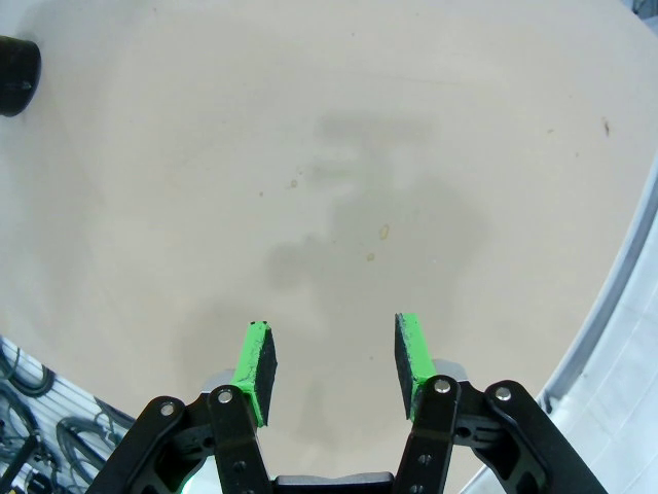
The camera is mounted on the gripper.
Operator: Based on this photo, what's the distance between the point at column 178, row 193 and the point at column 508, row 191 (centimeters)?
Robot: 26.7cm
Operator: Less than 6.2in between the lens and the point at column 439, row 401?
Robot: Yes.
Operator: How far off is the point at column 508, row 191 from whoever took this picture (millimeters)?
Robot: Looks like 277mm.
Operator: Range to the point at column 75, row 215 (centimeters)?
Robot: It's roughly 28.4cm from the lens.
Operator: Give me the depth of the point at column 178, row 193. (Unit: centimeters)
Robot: I'd estimate 28.0cm.
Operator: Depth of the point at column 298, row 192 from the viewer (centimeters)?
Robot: About 28.0cm from the camera.
